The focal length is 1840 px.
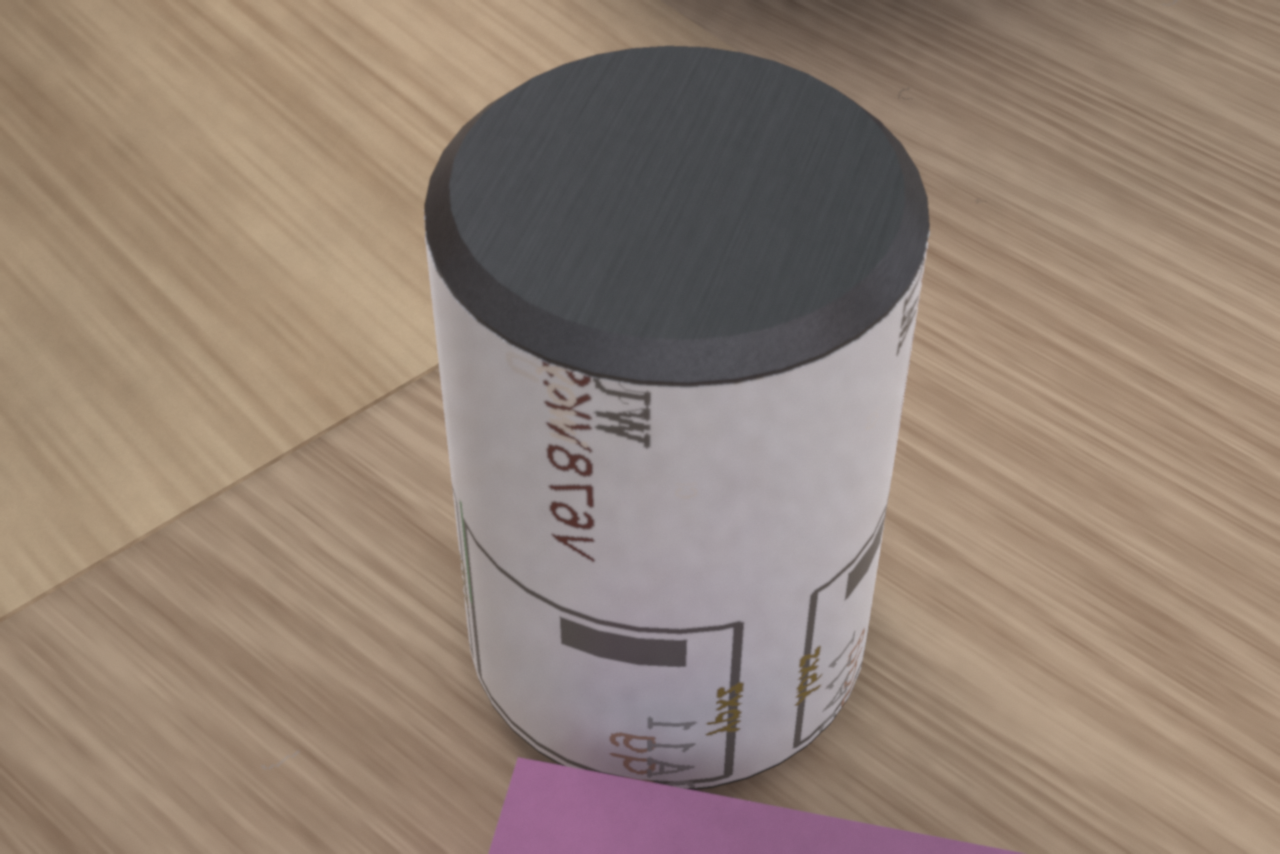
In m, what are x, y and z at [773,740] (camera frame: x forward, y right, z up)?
(0.317, 0.023, -0.054)

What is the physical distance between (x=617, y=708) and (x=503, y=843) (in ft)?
0.100

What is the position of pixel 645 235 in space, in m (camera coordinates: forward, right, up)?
(0.259, 0.001, 0.027)

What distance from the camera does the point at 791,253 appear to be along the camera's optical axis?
0.843 ft

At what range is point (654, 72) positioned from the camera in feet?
0.936

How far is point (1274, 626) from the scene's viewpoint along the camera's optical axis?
13.77 inches

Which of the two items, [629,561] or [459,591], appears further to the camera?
[459,591]

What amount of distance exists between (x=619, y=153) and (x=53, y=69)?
0.247 m

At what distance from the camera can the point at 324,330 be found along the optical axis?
402mm

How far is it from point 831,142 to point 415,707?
13.2cm

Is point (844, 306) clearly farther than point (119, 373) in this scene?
No

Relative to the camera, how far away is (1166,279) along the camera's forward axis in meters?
0.416

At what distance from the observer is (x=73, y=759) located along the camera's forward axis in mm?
329

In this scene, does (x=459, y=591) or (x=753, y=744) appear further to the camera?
(x=459, y=591)

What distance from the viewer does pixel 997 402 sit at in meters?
0.389

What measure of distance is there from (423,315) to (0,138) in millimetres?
124

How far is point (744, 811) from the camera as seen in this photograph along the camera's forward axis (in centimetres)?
29.1

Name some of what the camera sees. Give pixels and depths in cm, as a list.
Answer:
- can (672, 401): 24.8 cm
